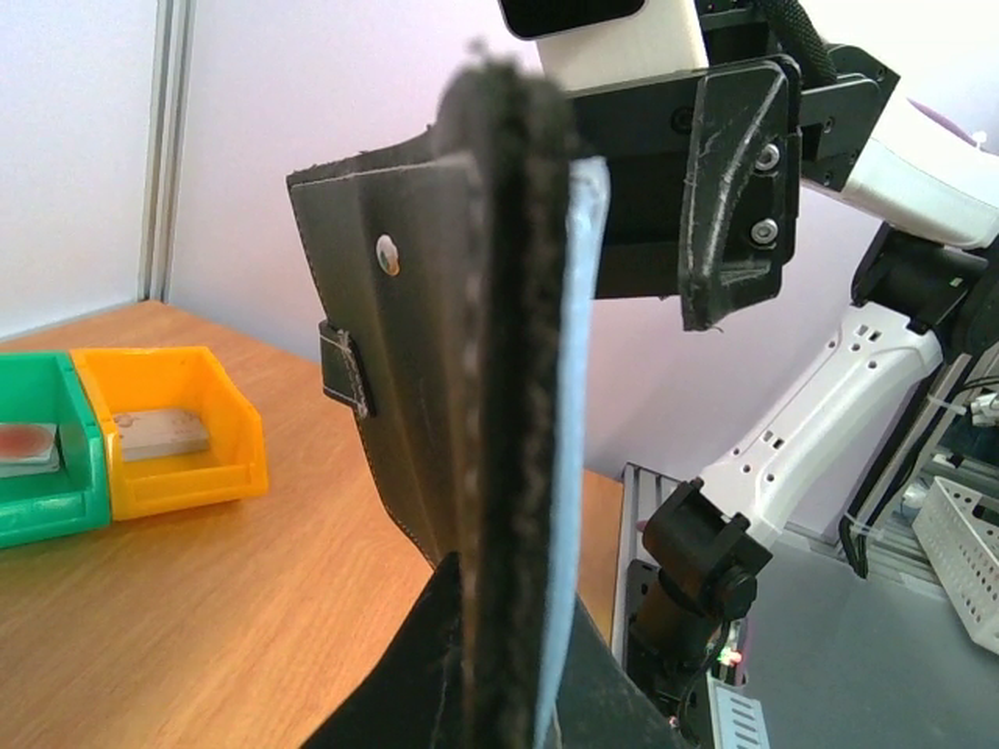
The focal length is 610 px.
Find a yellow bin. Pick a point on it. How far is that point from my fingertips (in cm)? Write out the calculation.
Where the fingertips would meet: pixel (498, 586), depth ≈ 9.5 cm
Yellow bin: pixel (122, 378), depth ≈ 57.1 cm
Forward = object depth − fingertip depth = 57.1 − 9.5 = 47.6 cm
Right of the fingertips ≈ -35.1 cm
Down from the fingertips ≈ -2.6 cm
Straight-line distance = √(forward² + right² + down²) = √(47.6² + (-35.1)² + (-2.6)²) = 59.2 cm
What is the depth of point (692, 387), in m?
0.76
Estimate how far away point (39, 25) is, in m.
0.62
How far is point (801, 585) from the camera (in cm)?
67.5
